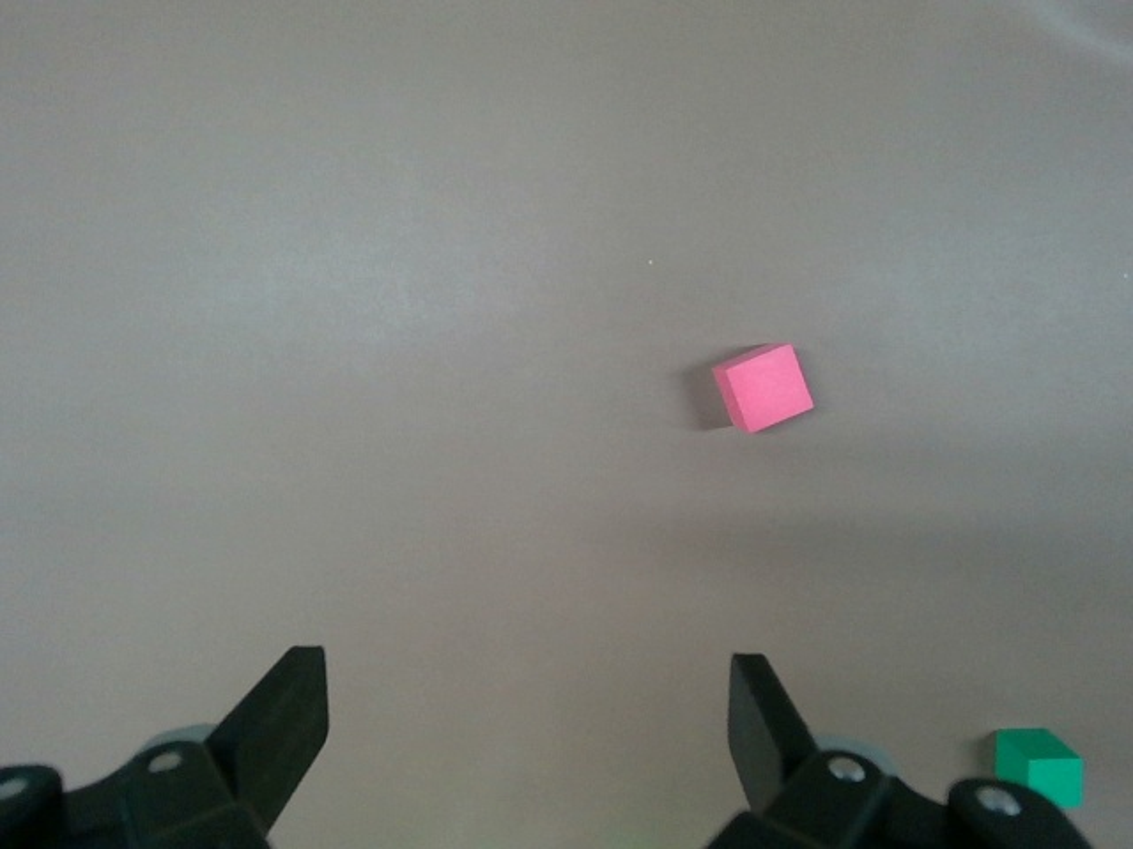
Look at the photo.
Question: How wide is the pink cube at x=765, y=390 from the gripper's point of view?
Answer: ~6.8 cm

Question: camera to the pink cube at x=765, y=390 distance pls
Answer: ~58.1 cm

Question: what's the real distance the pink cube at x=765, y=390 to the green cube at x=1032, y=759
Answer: ~44.0 cm

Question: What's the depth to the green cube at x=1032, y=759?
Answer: ~63.9 cm

